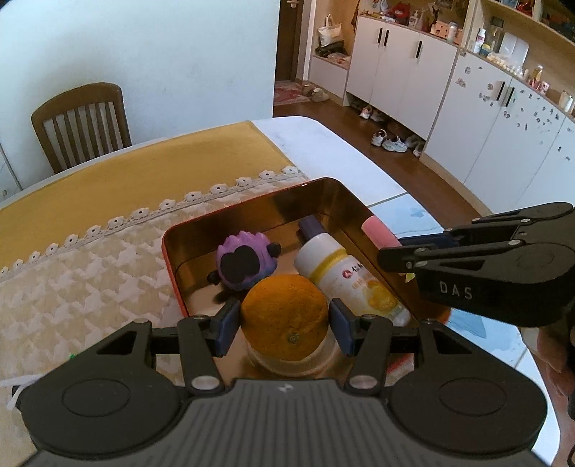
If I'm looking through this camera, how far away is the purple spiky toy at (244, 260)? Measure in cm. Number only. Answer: 20.7
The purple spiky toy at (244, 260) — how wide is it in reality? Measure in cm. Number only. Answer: 5.1
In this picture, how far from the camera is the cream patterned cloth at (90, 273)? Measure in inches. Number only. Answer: 9.5
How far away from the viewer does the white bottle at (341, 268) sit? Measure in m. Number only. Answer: 0.211
